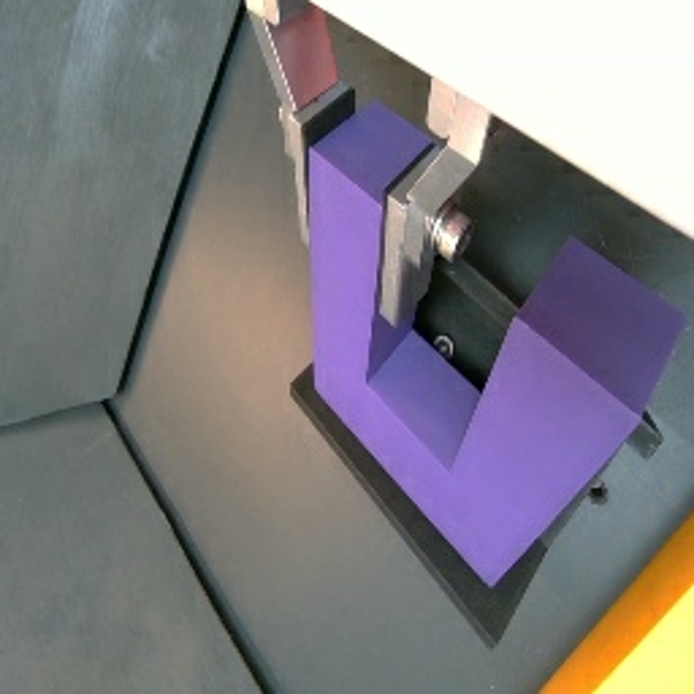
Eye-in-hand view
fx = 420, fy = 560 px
The distance between the lens and pixel (x=115, y=635) is 28 centimetres.
From the look of it, pixel (x=185, y=351) is 30 centimetres from the camera.
In this image, the depth of pixel (x=440, y=665) is roughly 21 centimetres.
Looking at pixel (x=462, y=467) and pixel (x=128, y=630), what sits nearer the lens is pixel (x=462, y=467).
Measured from the camera, pixel (x=223, y=115) is 27 centimetres away.
From the viewpoint of this photo, pixel (x=120, y=478) is 32 centimetres away.
